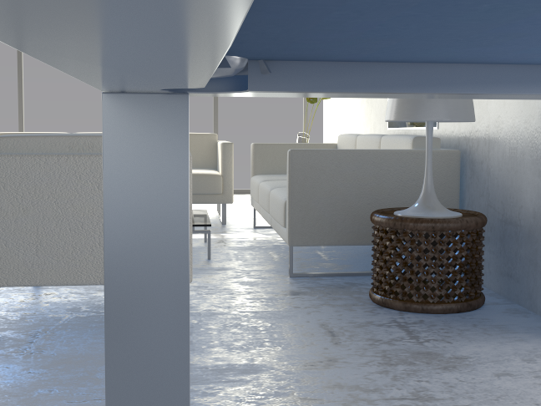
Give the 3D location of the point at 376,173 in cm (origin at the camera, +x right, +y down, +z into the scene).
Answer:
(48, -14, 337)

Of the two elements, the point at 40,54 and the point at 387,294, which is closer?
the point at 40,54

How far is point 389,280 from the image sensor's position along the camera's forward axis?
2.83 m

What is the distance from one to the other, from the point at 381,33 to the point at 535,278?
236 centimetres

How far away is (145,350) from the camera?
35.6 inches

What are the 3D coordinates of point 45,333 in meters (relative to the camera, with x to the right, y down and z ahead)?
(-0.75, 0.43, 2.46)

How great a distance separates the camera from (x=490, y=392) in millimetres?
1929

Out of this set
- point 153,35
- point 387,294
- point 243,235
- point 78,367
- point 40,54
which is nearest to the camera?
point 153,35

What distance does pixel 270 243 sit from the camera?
175 inches

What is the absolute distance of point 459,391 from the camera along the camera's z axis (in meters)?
1.94

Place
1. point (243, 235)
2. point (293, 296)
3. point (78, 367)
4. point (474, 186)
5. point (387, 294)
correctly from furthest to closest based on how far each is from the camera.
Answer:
point (243, 235), point (474, 186), point (293, 296), point (387, 294), point (78, 367)

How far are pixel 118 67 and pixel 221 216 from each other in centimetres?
517

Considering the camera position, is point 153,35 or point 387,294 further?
point 387,294

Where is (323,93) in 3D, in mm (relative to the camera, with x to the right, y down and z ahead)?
(65, -133, 901)

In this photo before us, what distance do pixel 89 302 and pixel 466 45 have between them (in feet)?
8.01

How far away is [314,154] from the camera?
3.33 metres

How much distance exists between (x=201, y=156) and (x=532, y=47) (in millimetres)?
5215

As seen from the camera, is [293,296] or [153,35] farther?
[293,296]

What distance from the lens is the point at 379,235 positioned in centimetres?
288

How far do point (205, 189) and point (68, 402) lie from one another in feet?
11.4

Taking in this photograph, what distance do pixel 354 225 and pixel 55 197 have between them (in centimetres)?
145

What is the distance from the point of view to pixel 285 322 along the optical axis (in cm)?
262

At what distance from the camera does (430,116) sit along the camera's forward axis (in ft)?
8.95
